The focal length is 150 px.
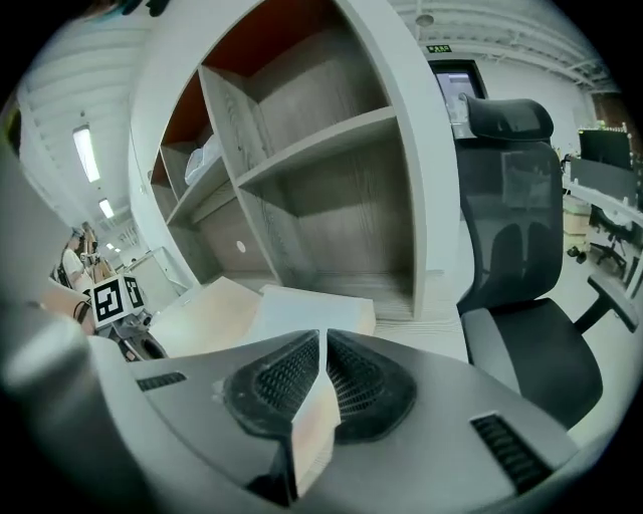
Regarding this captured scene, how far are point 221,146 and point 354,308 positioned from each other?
336mm

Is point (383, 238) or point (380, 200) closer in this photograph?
point (380, 200)

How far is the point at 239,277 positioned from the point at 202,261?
282 millimetres

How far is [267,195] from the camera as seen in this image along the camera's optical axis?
11.20 inches

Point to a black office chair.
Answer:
[512, 232]

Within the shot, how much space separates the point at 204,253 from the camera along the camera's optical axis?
2.163 ft

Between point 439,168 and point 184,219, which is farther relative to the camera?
point 184,219

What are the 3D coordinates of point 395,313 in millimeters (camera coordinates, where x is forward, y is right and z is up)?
(236, 128, -97)

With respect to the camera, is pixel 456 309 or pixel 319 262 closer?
pixel 456 309

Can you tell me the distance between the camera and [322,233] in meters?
0.366

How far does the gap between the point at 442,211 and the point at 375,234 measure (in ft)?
0.460

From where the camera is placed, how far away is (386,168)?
9.21 inches

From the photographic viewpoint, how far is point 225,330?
304 millimetres

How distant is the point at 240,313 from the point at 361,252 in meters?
0.336

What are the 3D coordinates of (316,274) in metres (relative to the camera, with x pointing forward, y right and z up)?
(0.427, -0.010, -0.050)

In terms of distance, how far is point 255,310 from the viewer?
34.7cm

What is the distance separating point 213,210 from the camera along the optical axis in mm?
490

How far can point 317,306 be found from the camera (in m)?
0.231
